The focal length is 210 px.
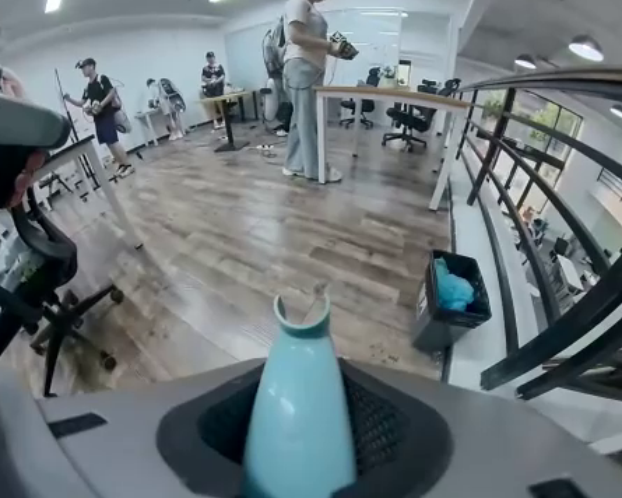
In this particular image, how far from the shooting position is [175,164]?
2.521m

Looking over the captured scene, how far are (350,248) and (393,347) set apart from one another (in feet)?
1.900

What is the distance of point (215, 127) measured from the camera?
4.338 metres

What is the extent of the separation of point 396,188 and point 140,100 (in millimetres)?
5496

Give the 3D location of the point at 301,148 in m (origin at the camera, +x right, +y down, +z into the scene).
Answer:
(-0.082, -0.832, 1.668)

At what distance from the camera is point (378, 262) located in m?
1.074

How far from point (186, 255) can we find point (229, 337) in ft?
2.089

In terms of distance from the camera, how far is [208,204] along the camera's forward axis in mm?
1579

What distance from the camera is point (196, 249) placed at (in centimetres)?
117.8

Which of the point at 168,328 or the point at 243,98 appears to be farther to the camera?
the point at 243,98

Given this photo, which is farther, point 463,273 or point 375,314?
point 375,314

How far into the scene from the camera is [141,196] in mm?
1841

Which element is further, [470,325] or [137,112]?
[137,112]

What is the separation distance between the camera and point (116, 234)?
1361 mm

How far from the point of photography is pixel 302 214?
1.415 metres

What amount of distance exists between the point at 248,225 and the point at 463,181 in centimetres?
190.6

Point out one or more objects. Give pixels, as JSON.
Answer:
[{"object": "teal handle", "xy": [298, 417]}]

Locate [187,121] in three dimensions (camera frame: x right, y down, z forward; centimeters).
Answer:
(-317.8, -333.5, 457.9)
